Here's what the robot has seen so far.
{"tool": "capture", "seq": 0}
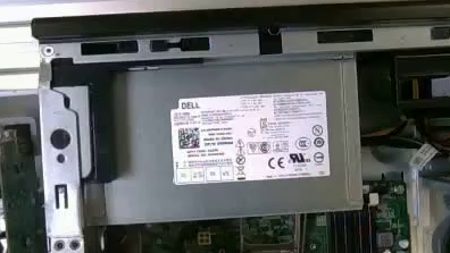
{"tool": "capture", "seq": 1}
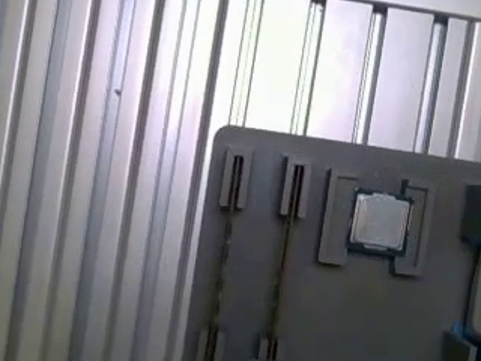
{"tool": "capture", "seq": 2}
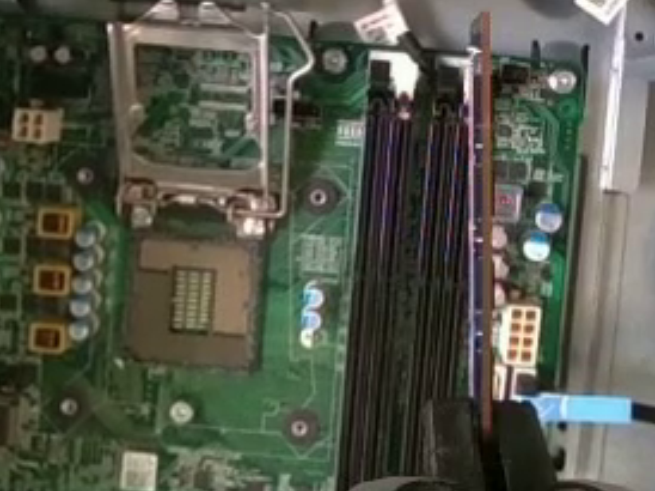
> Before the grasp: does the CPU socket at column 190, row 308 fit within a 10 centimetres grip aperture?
yep
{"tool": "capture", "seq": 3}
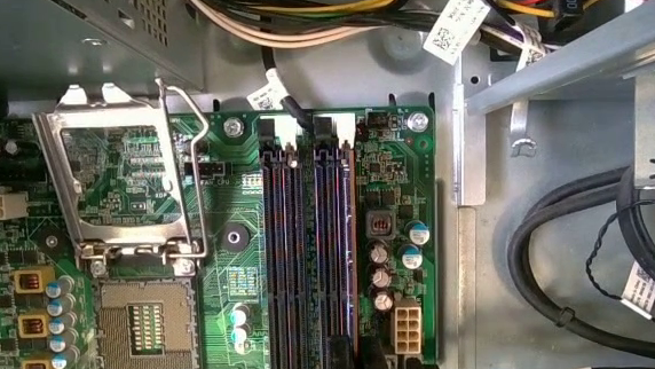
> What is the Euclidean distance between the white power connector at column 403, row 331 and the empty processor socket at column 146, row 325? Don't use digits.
ten centimetres
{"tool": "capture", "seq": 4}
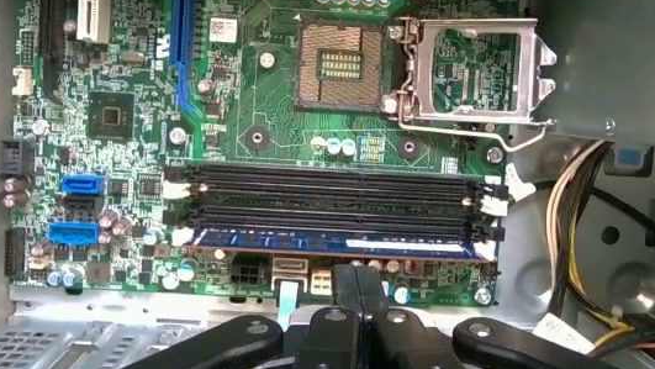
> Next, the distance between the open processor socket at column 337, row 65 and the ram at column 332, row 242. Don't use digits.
nine centimetres
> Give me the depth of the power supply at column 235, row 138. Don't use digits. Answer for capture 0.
twenty-two centimetres
